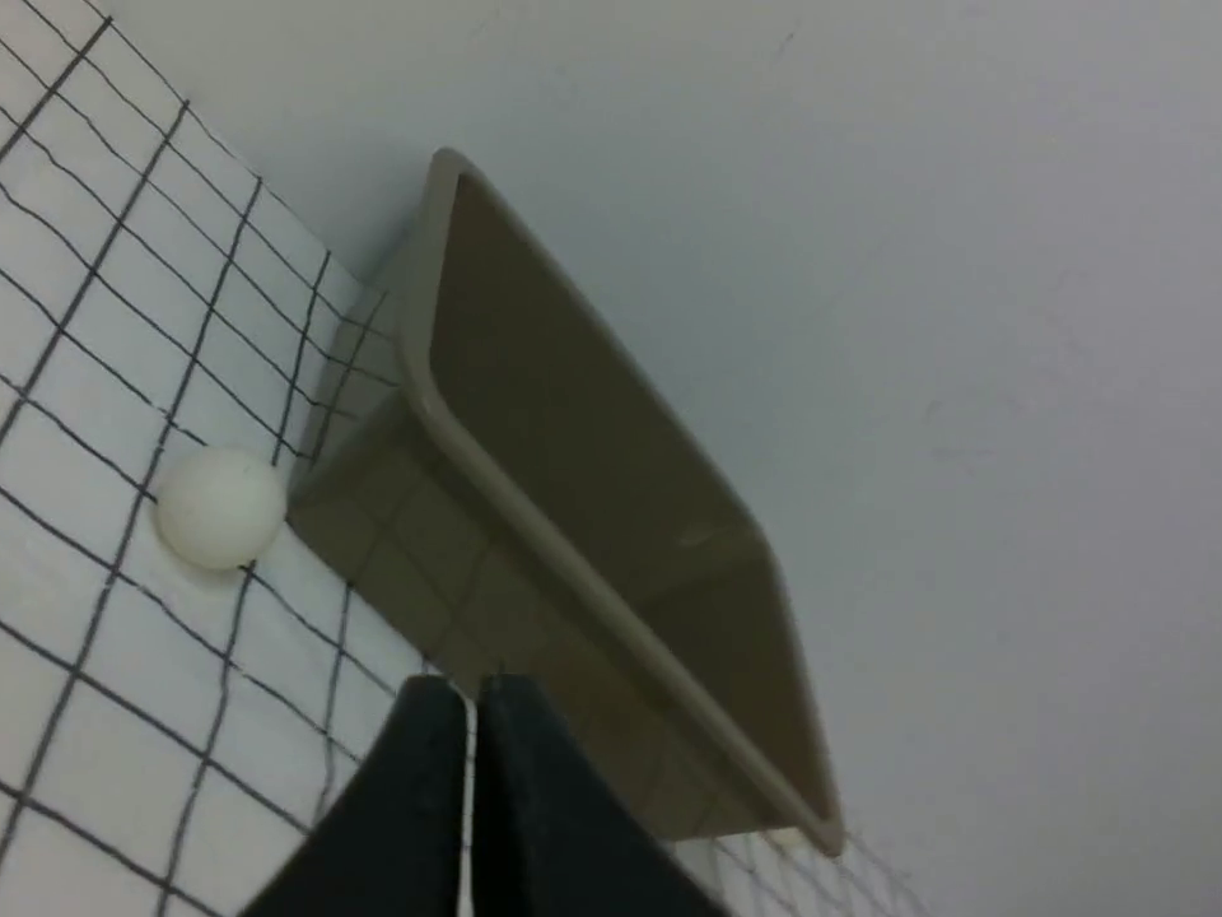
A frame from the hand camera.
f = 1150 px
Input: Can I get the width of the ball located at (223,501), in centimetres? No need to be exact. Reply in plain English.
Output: The real-world width of the ball located at (223,501) is close to 4 centimetres.
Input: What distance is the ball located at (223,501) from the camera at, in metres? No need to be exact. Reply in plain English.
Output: Relative to the camera, the ball located at (223,501) sits at a depth of 0.35 metres.
